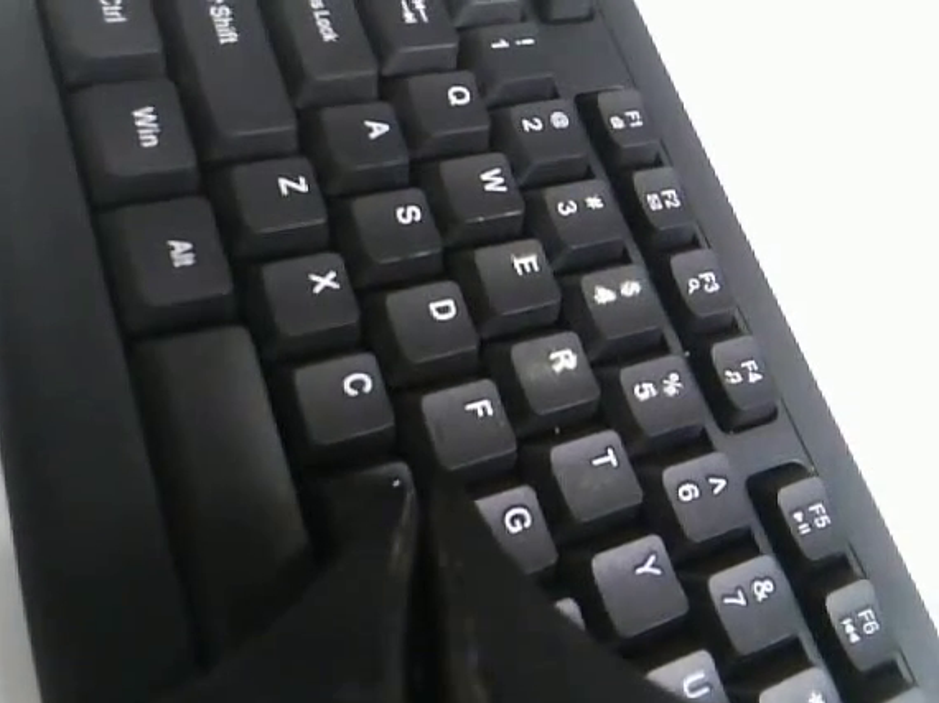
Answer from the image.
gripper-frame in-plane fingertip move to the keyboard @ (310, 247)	Left 1.9 cm; up 4.3 cm.
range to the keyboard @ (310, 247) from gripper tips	6.1 cm.
